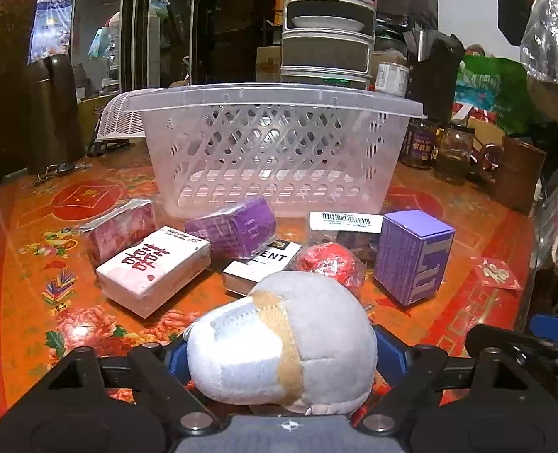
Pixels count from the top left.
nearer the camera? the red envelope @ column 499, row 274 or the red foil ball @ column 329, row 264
the red foil ball
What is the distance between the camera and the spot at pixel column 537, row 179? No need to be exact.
378 millimeters
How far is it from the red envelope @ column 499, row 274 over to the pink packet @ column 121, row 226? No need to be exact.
339 millimeters
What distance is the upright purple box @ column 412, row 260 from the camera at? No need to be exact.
188 millimeters
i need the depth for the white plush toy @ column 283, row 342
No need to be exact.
101 millimeters
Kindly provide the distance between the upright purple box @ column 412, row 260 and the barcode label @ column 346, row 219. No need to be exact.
67 millimeters
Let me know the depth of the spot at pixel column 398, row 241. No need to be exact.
197 millimeters
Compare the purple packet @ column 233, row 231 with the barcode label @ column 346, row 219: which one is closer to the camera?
the purple packet
